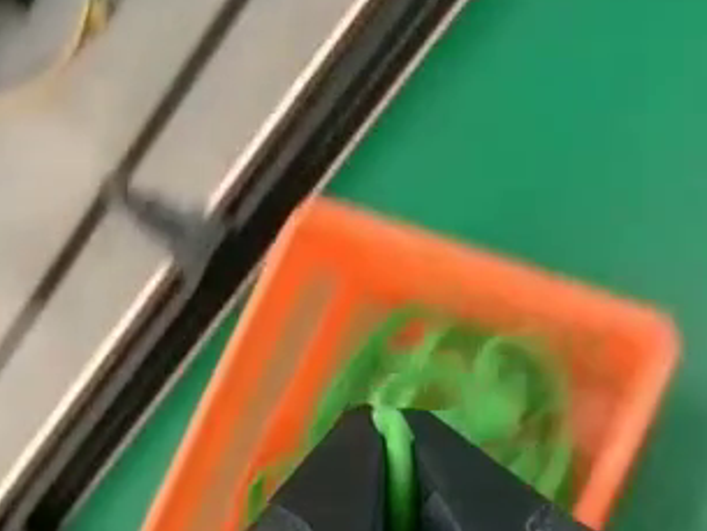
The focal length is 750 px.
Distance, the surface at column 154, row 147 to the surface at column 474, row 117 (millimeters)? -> That's roughly 1608 mm.
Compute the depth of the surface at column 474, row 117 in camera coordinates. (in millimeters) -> Looks like 279 mm.
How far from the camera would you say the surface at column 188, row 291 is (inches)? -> The surface at column 188, row 291 sits about 11.7 in away.
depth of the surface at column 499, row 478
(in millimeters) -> I'd say 80 mm.
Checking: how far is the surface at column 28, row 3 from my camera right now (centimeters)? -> Close to 238.5 cm.
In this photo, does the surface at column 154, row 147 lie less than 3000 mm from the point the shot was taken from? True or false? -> True
